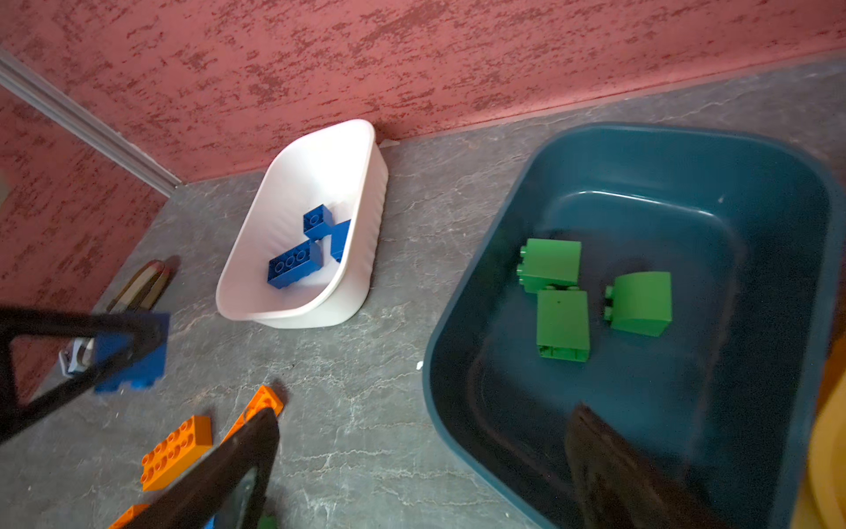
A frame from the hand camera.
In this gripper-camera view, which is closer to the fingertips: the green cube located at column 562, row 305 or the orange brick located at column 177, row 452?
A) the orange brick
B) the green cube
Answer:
B)
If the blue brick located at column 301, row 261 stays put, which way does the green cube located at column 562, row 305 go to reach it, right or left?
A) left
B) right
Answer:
A)
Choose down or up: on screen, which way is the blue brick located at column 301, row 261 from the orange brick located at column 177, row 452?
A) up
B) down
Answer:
A)
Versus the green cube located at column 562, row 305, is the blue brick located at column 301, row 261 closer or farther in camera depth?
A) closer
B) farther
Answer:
B)
